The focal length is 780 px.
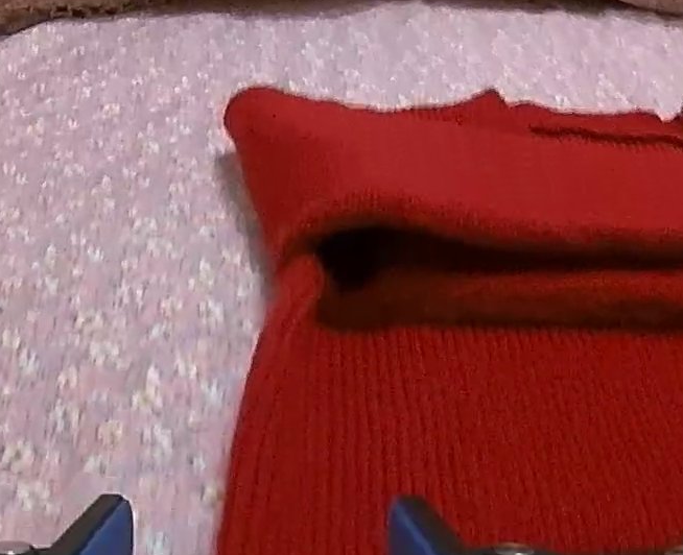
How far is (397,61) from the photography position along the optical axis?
53.8 cm

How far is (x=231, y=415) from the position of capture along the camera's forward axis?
0.872 ft

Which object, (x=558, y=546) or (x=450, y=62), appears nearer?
(x=558, y=546)

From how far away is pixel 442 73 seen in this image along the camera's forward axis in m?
0.528

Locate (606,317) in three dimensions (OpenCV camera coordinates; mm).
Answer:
(107, 15, 301)

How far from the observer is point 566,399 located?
0.883 ft

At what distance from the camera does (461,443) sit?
250 mm

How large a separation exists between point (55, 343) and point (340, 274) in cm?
11.4

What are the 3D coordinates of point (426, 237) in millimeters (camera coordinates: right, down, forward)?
(33, -16, 300)

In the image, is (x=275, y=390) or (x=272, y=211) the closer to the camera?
(x=275, y=390)

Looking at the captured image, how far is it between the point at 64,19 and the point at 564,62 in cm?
39.5

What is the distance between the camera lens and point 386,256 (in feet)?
0.987

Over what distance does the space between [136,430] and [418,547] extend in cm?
15.9

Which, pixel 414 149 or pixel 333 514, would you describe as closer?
pixel 333 514

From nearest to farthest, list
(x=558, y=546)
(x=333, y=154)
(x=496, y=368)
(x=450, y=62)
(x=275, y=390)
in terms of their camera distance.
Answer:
(x=558, y=546), (x=275, y=390), (x=496, y=368), (x=333, y=154), (x=450, y=62)

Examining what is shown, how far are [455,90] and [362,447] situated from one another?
1.062 feet

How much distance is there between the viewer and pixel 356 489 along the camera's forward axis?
23.2 cm

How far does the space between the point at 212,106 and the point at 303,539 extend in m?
0.324

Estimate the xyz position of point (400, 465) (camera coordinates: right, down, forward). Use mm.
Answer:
(19, 59, 240)

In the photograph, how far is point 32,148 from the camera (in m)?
0.422

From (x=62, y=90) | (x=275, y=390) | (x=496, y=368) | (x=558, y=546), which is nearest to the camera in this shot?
(x=558, y=546)

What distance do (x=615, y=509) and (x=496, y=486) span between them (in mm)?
40

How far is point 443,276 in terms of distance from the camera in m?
0.301
